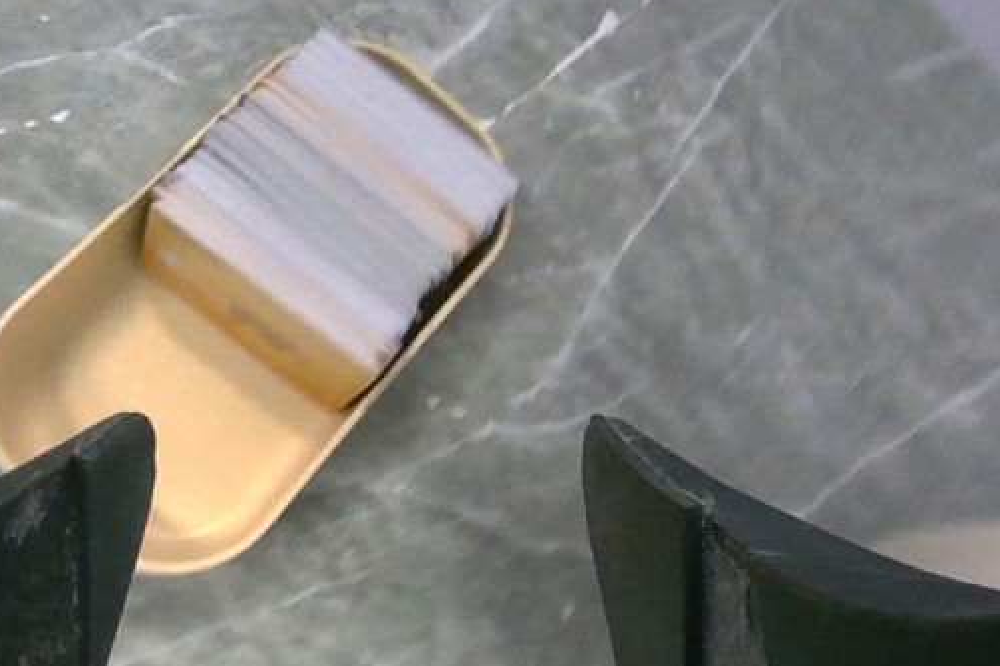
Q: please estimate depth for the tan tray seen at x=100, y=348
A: 299 mm
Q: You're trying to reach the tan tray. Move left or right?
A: Left
